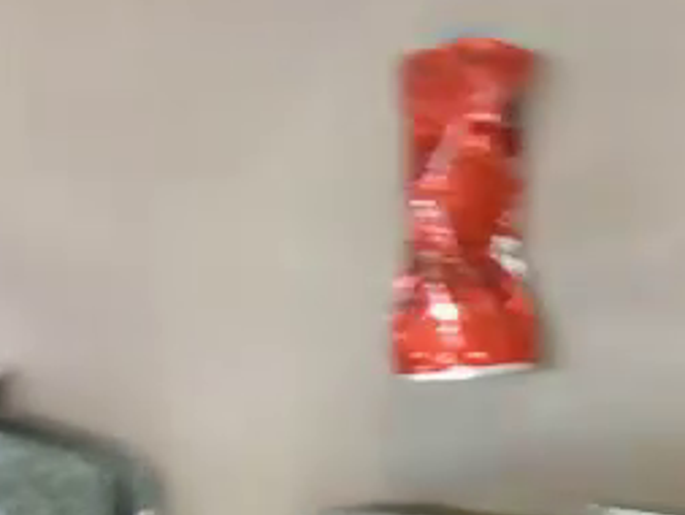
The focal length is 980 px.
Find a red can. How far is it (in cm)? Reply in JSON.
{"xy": [467, 239], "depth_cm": 34.0}
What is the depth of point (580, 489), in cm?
36.2
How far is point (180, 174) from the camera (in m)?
0.41
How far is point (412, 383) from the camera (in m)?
0.38
